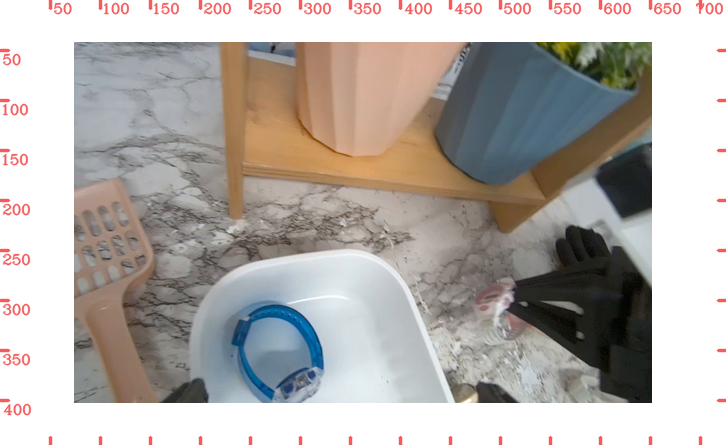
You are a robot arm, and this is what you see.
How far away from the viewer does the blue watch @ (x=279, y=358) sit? Maybe 22.9cm.
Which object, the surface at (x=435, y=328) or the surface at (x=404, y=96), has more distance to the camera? That's the surface at (x=435, y=328).
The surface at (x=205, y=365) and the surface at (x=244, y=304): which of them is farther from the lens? Probably the surface at (x=244, y=304).
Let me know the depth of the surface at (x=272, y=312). 23.1cm from the camera.
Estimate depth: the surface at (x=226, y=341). That's 22.0cm.
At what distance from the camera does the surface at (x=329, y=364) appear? Somewhere near 24.2cm.
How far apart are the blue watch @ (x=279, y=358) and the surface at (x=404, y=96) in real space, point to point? I'd say 21.9cm.
